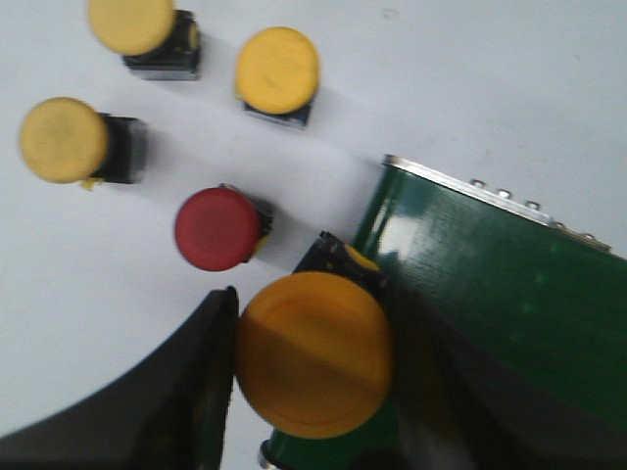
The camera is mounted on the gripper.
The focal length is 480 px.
Ignore everything else; how wide is the yellow button at 277,75? Answer: Edge to edge, the yellow button at 277,75 spans 37 mm.
